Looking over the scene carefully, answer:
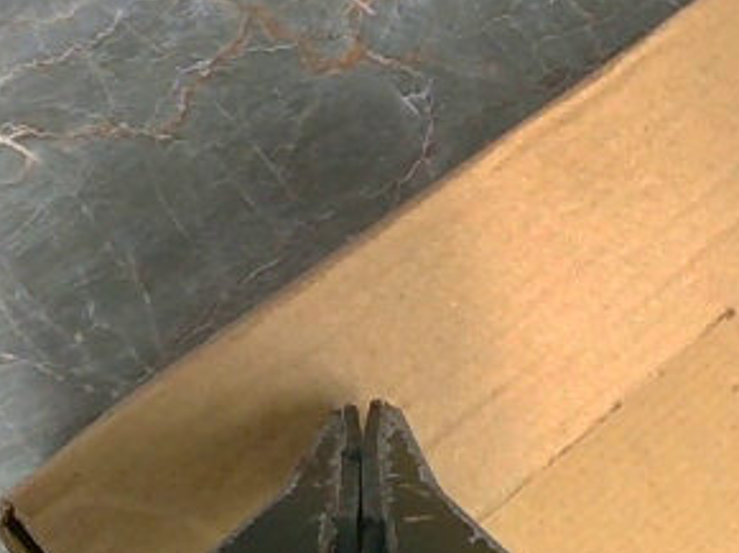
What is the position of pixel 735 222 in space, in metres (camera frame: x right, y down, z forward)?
(0.064, -0.009, 0.175)

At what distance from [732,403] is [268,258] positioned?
5.31 inches

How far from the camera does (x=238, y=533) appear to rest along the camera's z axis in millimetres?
95

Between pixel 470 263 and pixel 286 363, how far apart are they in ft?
0.109

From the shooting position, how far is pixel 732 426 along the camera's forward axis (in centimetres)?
27.3

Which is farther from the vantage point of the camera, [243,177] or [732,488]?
[732,488]

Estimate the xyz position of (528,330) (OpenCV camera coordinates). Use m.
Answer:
(0.026, 0.009, 0.161)

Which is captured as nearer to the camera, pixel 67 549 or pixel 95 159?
pixel 67 549

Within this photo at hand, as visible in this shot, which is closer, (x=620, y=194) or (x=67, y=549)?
(x=67, y=549)

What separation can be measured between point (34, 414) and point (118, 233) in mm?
44

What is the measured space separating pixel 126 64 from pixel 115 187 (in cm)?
2.8

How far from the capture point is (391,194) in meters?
0.250

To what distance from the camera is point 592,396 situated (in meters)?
0.164

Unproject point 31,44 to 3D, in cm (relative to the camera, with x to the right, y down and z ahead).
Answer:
(-7.6, -5.2, 22.5)

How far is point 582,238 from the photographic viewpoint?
165mm

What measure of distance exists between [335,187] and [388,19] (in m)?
0.045

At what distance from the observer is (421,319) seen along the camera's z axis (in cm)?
15.5

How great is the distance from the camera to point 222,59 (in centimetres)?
23.9

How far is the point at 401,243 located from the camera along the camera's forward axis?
15.5 cm

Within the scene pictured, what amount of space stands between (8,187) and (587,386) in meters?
0.134

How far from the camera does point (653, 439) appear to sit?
10.43 inches

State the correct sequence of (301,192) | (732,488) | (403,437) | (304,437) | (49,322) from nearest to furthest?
(403,437)
(304,437)
(49,322)
(301,192)
(732,488)

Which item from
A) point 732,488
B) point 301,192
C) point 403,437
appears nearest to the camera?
point 403,437
